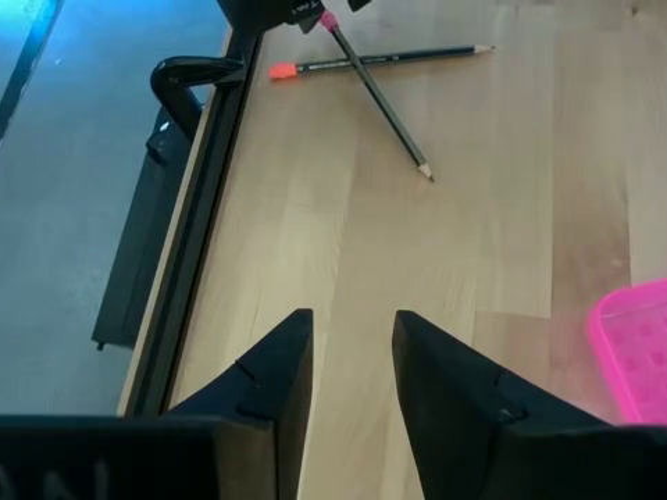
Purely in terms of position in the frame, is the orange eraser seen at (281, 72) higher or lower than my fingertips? higher
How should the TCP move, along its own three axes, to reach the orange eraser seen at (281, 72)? left: 3.9 cm, up: 7.0 cm, forward: 30.9 cm
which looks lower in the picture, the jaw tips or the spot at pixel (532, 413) the spot at pixel (532, 413)
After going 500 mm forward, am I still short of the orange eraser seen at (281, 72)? nope
